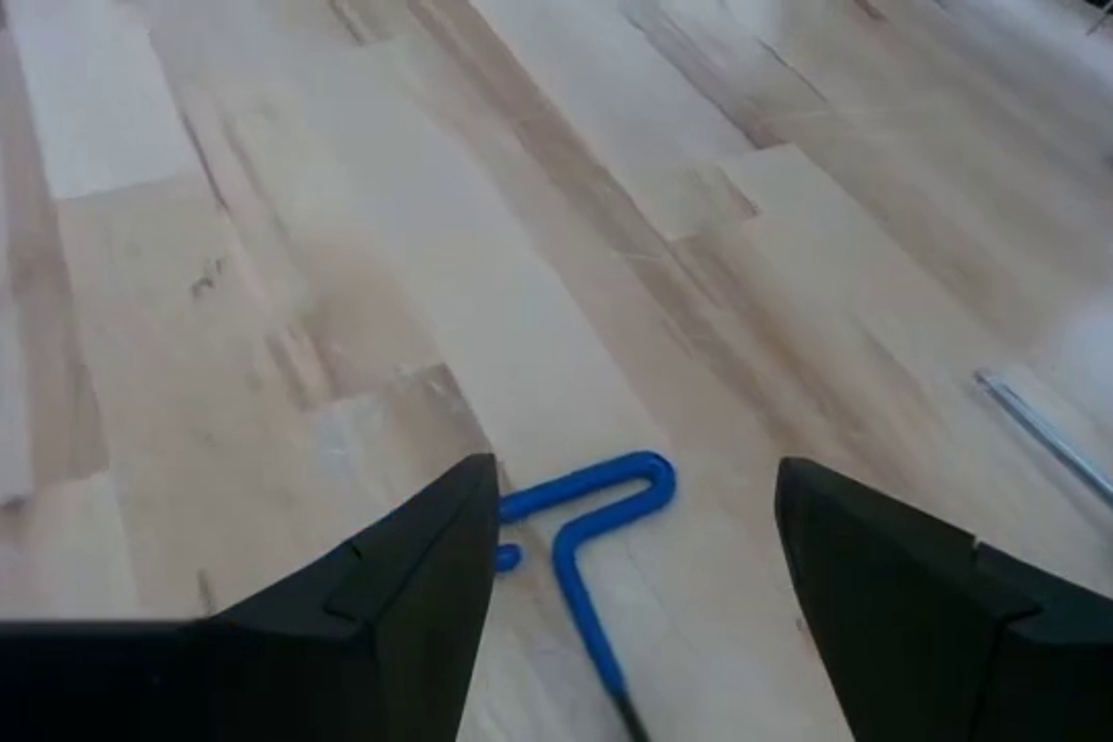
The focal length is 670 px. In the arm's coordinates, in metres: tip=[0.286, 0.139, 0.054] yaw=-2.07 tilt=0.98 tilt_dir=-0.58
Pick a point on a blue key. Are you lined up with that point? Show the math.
Blue key: at (582, 524)
Where the gripper would land, going straight down: (591, 604)
Error right in the image: about -0.003 m
Error up in the image: about 0.020 m
Image right, in the arm's axes = (cos(yaw), sin(yaw)) = (cos(-2.07), sin(-2.07)) = (-0.479, -0.878)
Image up, in the arm's axes = (-sin(yaw), cos(yaw)) = (0.878, -0.479)
Move = error right * image right + error up * image up = -0.003 * (-0.479, -0.878) + 0.020 * (0.878, -0.479) = (0.019, -0.007) m
Target = tip + move = (0.286, 0.139) + (0.019, -0.007) = (0.305, 0.132) m
Distance to move = sqrt(0.019^2 + (-0.007)^2) = 0.02025 m
Lined up (within 0.02 m)? 0.02025 >= 0.02, so no
